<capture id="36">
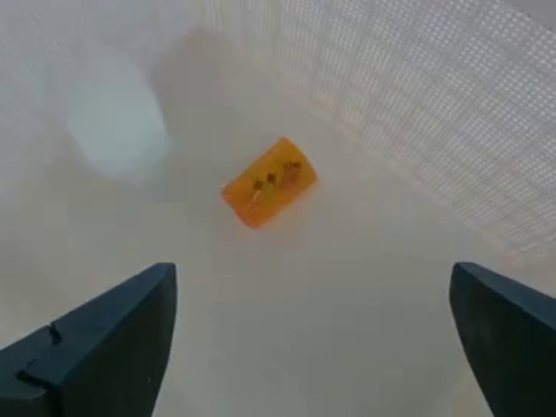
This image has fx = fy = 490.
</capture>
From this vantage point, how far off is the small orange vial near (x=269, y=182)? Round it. About 0.37 metres
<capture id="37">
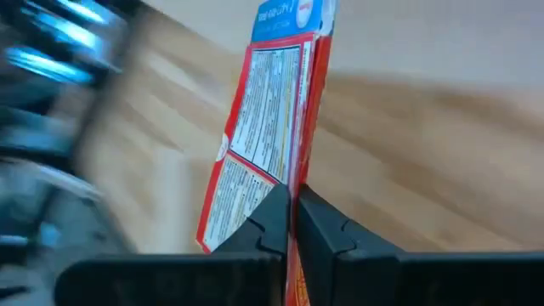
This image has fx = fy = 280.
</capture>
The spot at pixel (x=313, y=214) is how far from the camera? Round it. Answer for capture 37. About 0.08 metres
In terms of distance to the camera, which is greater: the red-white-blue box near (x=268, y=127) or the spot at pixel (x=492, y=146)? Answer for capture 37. The spot at pixel (x=492, y=146)
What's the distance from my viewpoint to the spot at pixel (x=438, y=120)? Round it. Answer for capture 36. About 0.32 metres
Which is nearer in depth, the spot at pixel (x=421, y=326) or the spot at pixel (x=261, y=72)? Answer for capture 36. The spot at pixel (x=421, y=326)
